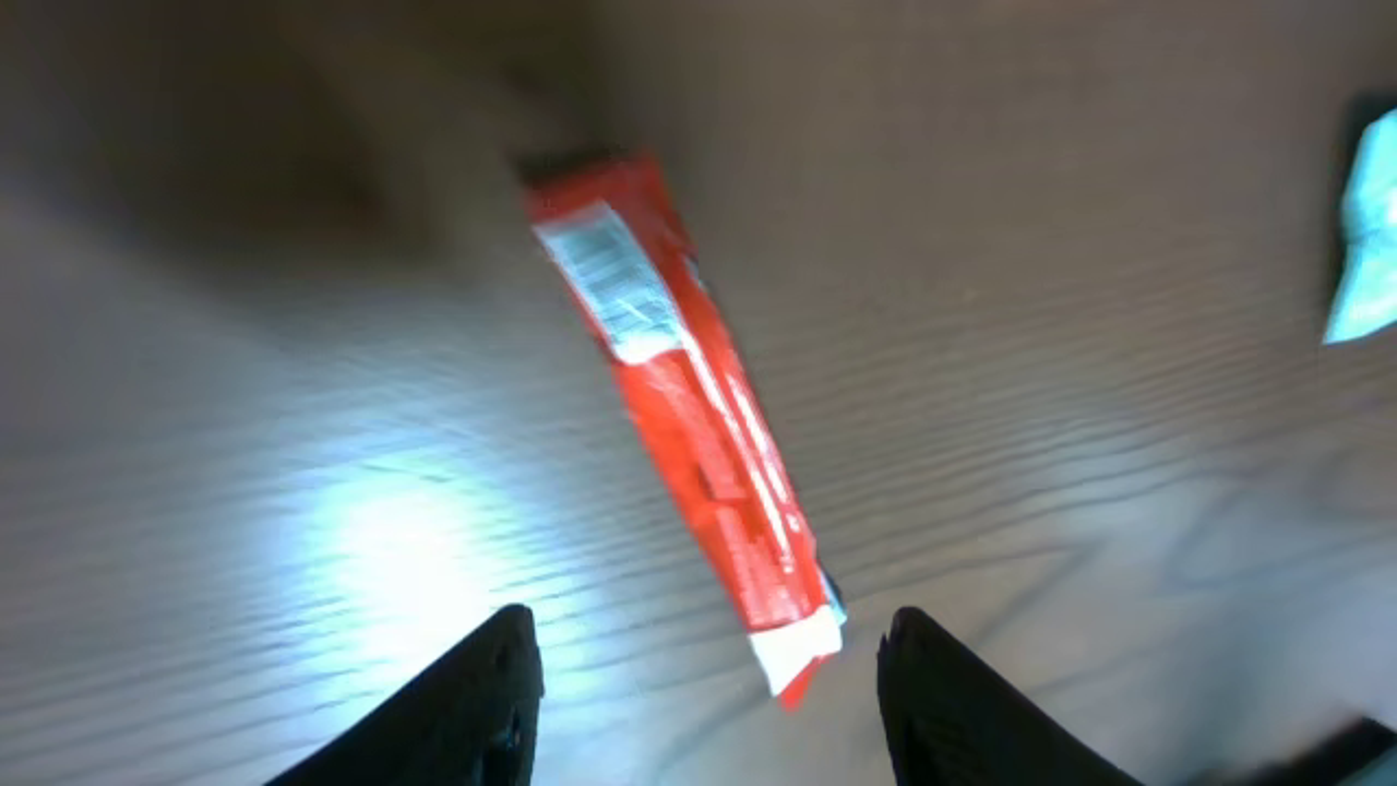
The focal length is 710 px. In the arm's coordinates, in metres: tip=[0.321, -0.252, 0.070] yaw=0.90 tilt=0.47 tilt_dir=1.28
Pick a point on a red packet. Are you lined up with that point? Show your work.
Red packet: at (607, 228)
Spot straight below the gripper: (554, 452)
Error right in the picture ≈ 0.009 m
Error up in the picture ≈ 0.051 m
Picture right, in the arm's axes = (cos(yaw), sin(yaw)) = (cos(0.90), sin(0.90)) = (0.622, 0.783)
Picture up, in the arm's axes = (-sin(yaw), cos(yaw)) = (-0.783, 0.622)
Move = error right × picture right + error up × picture up = 0.009 × (0.622, 0.783) + 0.051 × (-0.783, 0.622) = (-0.034, 0.039) m
Target = tip + move = (0.321, -0.252) + (-0.034, 0.039) = (0.287, -0.213) m
Length of the move = √((-0.034)² + 0.039²) = 0.052 m
Lined up (within 0.02 m)? 0.052 ≥ 0.02, so no
